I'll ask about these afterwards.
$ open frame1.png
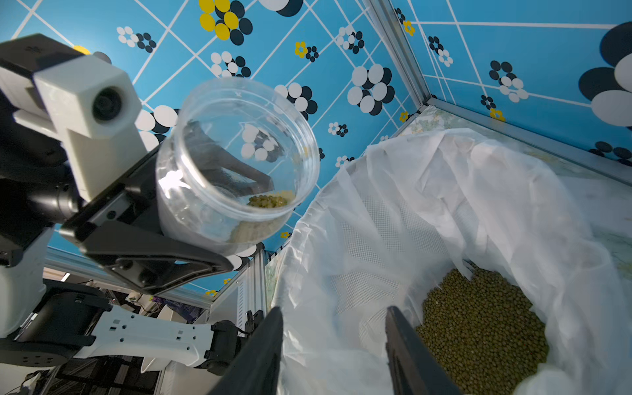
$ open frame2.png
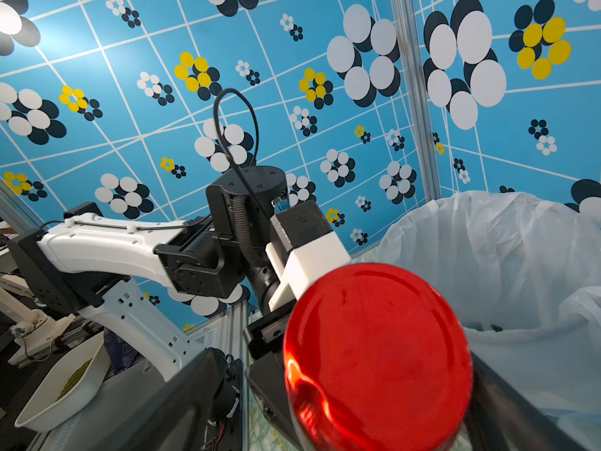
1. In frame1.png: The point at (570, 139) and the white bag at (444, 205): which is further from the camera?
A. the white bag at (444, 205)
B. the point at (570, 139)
B
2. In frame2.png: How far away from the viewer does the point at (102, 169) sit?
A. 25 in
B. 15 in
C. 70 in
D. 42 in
A
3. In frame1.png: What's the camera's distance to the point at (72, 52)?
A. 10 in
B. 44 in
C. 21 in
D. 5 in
D
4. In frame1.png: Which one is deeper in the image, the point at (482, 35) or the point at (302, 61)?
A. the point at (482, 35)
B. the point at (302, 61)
B
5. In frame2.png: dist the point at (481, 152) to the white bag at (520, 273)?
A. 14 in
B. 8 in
A
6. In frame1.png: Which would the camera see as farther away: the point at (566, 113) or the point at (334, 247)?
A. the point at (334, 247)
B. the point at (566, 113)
B
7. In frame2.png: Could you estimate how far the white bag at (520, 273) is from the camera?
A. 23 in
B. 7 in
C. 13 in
C
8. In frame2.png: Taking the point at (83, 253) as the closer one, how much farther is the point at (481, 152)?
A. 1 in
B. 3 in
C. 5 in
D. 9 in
D
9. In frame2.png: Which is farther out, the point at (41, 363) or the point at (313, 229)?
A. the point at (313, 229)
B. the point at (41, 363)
B
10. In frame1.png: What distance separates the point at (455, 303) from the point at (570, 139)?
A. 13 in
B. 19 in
A
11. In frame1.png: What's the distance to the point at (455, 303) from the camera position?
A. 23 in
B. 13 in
B
